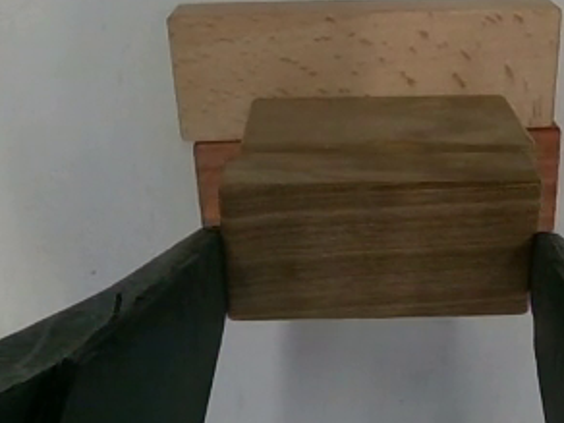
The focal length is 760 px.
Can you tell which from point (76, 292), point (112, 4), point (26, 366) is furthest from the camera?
point (76, 292)

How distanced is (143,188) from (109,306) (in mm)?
100

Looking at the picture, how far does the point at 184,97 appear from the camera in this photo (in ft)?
0.59

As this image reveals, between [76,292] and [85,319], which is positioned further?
[76,292]

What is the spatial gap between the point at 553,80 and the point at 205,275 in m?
0.09

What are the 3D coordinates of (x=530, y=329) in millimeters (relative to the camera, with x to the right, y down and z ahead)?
(74, 35, 221)

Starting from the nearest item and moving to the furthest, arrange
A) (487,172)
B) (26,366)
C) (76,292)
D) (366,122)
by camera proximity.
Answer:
1. (26,366)
2. (487,172)
3. (366,122)
4. (76,292)

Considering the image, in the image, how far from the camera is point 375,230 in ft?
0.46

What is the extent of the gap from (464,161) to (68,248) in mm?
118

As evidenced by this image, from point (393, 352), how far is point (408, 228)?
96 millimetres

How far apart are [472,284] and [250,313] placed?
0.04 metres

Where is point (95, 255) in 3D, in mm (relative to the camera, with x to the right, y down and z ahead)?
(-49, 12, 216)

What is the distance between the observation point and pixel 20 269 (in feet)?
0.72

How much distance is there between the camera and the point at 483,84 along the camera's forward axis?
17.3cm

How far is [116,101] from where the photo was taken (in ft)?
0.64

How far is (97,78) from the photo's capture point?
193 millimetres

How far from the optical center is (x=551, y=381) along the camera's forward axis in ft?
0.40

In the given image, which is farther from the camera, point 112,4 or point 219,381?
point 219,381

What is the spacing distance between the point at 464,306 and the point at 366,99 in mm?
55

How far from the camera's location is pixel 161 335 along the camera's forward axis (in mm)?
114

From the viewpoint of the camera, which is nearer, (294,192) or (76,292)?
(294,192)

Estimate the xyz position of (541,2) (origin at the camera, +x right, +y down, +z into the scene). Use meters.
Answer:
(0.061, -0.049, 0.170)

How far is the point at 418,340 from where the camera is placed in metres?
0.22
